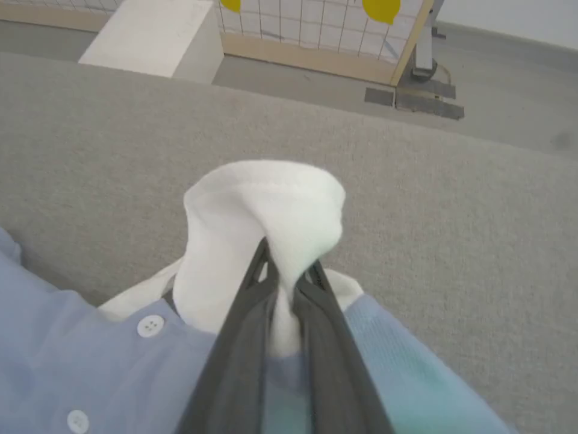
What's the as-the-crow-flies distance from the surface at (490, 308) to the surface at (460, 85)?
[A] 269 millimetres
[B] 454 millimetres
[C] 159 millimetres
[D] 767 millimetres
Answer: D
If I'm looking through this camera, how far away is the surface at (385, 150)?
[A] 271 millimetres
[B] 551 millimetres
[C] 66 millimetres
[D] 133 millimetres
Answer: A
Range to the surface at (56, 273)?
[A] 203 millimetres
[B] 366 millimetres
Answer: A
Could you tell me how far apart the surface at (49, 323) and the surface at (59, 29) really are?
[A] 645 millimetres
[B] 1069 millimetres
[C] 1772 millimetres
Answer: B
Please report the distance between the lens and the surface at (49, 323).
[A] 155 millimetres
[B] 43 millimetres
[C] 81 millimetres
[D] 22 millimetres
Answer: A
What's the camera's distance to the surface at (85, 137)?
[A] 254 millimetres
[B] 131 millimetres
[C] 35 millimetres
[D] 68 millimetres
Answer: A
